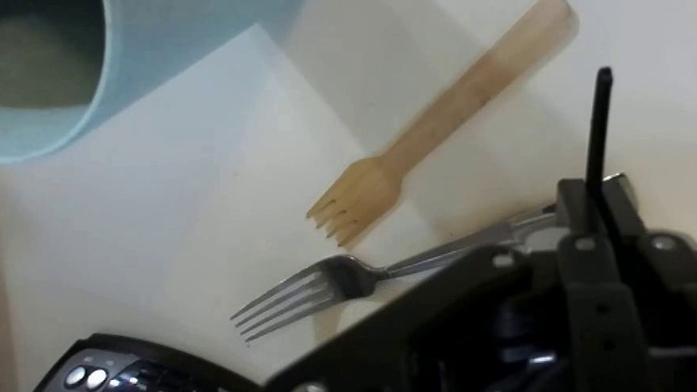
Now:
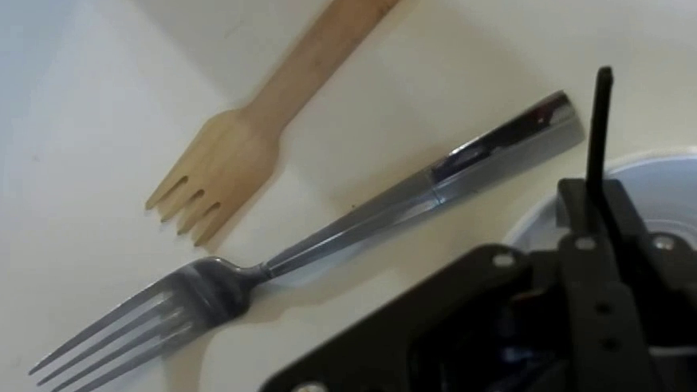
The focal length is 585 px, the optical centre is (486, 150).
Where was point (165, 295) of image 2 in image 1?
[316, 275]
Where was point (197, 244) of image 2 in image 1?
[339, 245]
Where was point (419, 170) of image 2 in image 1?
[505, 217]
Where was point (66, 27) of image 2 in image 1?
[258, 89]
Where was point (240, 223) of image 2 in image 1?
[370, 235]
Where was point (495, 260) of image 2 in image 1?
on the gripper
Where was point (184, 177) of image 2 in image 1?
[333, 200]
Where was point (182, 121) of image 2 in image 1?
[334, 162]
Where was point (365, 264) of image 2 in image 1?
hidden
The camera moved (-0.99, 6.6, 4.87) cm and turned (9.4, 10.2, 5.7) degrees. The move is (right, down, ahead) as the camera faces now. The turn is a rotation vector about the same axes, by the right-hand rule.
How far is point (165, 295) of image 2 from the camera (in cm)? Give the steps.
Match in image 1: (316, 275)
Lens distortion: small
Without the rotation = (316, 275) rotated by (-9.4, -10.2, -5.7) degrees = (203, 418)
Parallax in y = 418 - 295 = 123 px
Pixels from centre = 418 - 150 = 268 px
Depth = (focal length * move down - pixels from centre * move ahead) / parallax = (585 * 6.6 - 268 * 4.87) / 123 = (3861 - 1305.16) / 123 = 2555.84 / 123 = 20.8 cm
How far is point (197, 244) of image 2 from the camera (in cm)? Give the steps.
Match in image 1: (339, 245)
Lens distortion: small
Without the rotation = (339, 245) rotated by (-9.4, -10.2, -5.7) degrees = (229, 379)
Parallax in y = 379 - 244 = 135 px
Pixels from centre = 379 - 150 = 229 px
Depth = (focal length * move down - pixels from centre * move ahead) / parallax = (585 * 6.6 - 229 * 4.87) / 135 = (3861 - 1115.23) / 135 = 2745.77 / 135 = 20.3 cm
